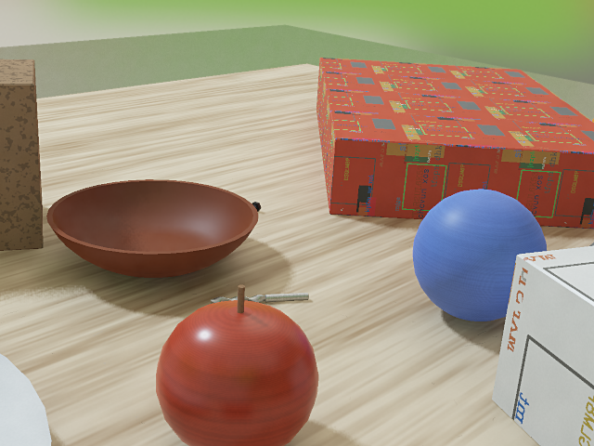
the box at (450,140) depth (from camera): 545mm
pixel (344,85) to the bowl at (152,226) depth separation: 194mm
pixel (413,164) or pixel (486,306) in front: pixel (486,306)
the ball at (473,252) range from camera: 383mm
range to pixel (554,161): 540mm
